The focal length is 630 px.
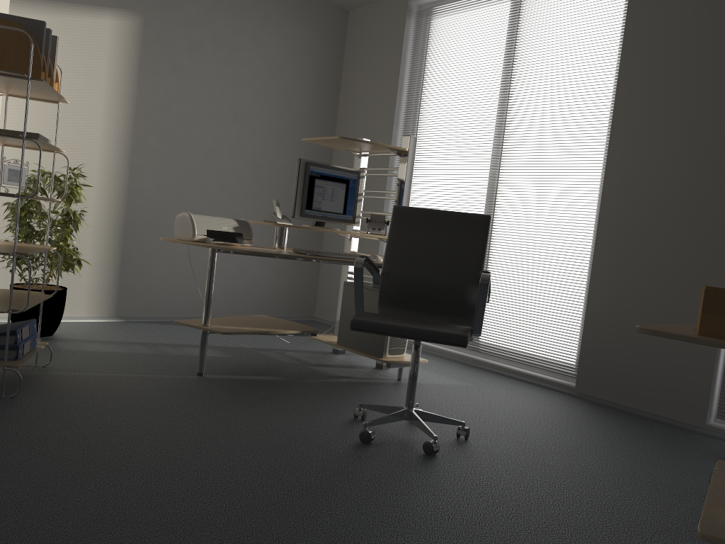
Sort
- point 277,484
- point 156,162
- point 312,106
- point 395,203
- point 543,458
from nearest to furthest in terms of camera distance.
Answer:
point 277,484, point 543,458, point 395,203, point 156,162, point 312,106

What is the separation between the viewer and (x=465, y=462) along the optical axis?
8.45 ft

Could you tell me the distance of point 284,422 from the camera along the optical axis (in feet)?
9.28

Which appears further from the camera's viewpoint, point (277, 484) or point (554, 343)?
point (554, 343)

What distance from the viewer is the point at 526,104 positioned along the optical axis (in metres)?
4.69

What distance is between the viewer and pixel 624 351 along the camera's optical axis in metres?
3.87

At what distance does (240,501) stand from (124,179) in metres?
3.45

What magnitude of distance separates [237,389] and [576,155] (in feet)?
8.91

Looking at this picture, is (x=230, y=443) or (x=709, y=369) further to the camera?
(x=709, y=369)

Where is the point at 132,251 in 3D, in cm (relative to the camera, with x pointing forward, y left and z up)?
(489, 179, 16)

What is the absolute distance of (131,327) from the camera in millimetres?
4661

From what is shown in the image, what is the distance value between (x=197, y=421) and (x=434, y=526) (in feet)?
3.94

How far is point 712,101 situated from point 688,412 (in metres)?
1.77

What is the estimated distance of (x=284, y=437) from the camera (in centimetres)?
263

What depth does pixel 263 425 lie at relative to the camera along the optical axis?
2.75m

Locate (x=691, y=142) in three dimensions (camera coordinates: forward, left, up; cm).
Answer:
(363, -190, 75)

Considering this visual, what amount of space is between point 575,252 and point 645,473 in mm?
1825

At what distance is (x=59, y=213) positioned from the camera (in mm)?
4196

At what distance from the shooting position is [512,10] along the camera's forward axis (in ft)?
15.3

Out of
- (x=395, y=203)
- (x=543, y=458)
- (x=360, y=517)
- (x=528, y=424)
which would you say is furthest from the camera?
(x=395, y=203)

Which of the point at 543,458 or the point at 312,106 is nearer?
the point at 543,458

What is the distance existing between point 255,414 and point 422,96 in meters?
3.41

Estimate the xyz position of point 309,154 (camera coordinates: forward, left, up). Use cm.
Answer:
(589, 50, 110)
